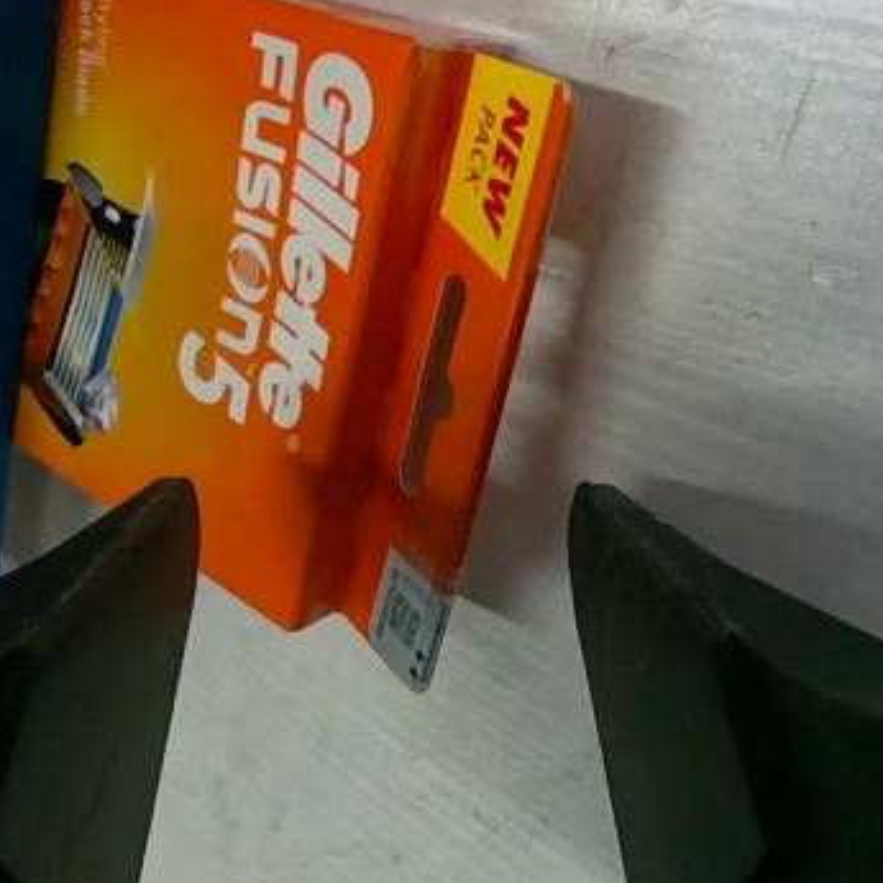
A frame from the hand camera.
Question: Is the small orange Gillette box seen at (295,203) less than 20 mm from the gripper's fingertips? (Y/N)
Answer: N

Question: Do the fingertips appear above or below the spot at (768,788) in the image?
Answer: above

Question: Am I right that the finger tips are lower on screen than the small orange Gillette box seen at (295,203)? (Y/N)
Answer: Y

